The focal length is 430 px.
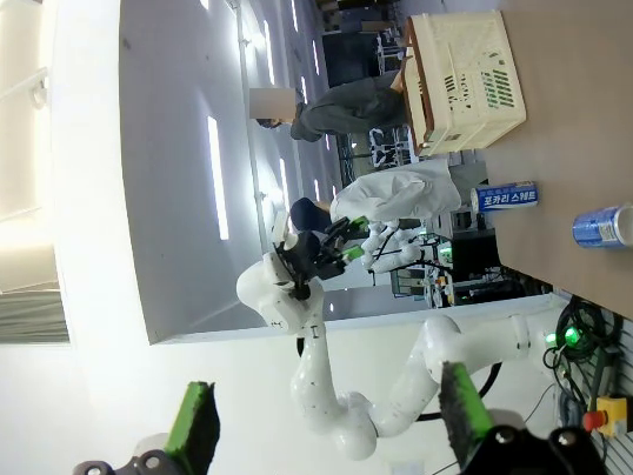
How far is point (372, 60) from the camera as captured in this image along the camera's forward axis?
6.235 meters

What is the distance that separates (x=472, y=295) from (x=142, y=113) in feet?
8.412

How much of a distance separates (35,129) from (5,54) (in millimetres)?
889

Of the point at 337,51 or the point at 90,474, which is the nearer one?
the point at 90,474

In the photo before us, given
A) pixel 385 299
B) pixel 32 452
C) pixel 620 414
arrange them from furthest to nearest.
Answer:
pixel 385 299, pixel 32 452, pixel 620 414

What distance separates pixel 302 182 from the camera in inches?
208.28

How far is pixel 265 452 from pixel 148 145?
1839 millimetres

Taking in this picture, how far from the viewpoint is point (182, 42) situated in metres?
2.783

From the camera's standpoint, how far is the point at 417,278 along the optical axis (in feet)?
11.823

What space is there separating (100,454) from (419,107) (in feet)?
8.579

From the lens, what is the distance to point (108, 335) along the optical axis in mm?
2114

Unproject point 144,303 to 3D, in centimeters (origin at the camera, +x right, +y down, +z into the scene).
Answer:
(-91.7, 34.2, 210.0)

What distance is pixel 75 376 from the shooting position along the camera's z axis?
2182mm

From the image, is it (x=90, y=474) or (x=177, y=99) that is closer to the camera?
(x=90, y=474)

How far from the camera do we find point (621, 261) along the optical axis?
46.6 centimetres

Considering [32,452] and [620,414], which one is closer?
[620,414]

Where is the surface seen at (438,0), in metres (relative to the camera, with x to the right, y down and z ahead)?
(0.998, -2.016, 3.087)

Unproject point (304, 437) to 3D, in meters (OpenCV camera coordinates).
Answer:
(-0.069, 1.003, 1.958)

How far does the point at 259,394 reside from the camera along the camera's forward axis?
1.979 meters

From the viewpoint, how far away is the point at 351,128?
6.336 feet

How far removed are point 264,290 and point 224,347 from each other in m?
1.223

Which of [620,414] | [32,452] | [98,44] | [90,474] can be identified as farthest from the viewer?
[32,452]

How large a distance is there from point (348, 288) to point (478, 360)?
363.5 centimetres
